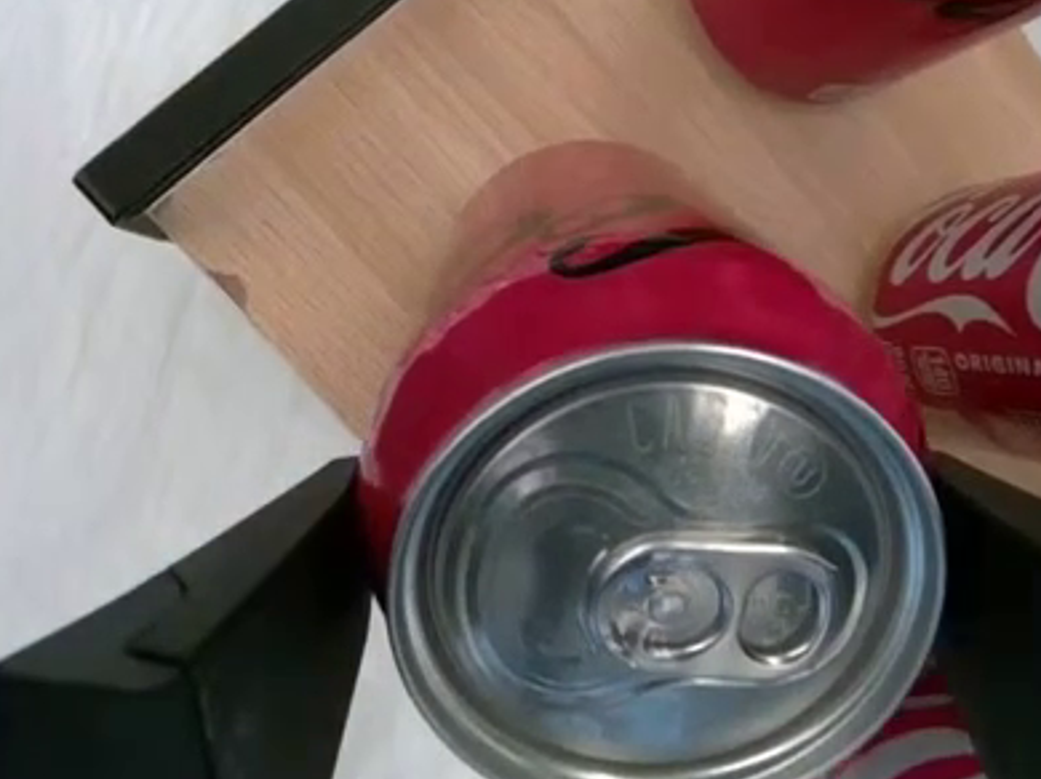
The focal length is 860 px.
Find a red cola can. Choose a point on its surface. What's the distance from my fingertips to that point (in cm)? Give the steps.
Where the fingertips would meet: at (645, 512), depth ≈ 10.9 cm
Red cola can: at (649, 500), depth ≈ 8.2 cm
Ahead = object depth − fingertip depth = 8.2 − 10.9 = -2.7 cm
Right of the fingertips ≈ -0.2 cm
Down from the fingertips ≈ -0.6 cm
Distance = √(ahead² + right² + down²) = √((-2.7)² + (-0.2)² + (-0.6)²) = 2.8 cm
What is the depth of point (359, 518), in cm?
9.2
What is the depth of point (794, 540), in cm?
8.4
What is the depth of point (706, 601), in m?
0.084
